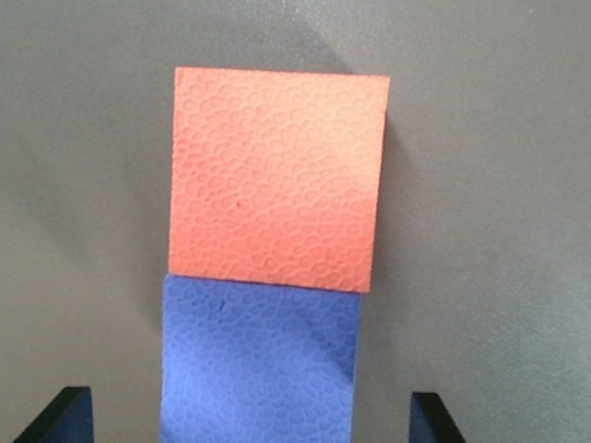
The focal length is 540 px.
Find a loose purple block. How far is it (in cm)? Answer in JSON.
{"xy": [259, 379], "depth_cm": 16.0}
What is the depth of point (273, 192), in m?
0.151
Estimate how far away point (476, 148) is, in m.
0.201
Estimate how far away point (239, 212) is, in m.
0.153
